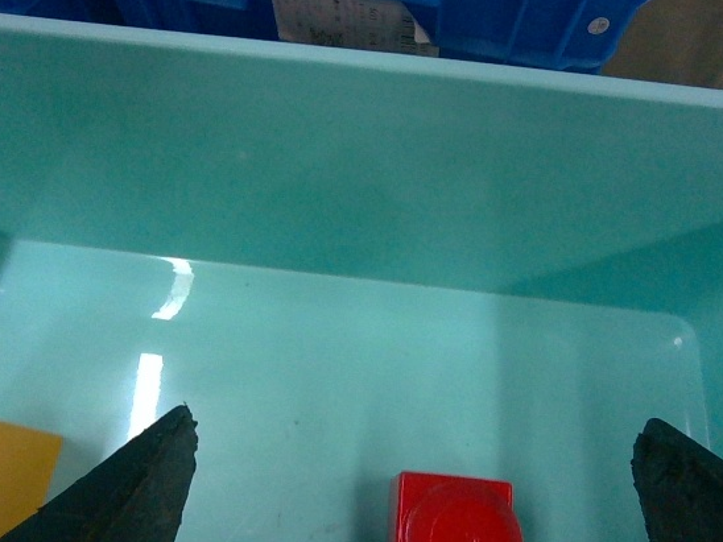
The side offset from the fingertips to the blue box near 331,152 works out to 20 mm to the left.
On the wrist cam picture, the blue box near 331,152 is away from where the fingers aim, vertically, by 36 mm up.
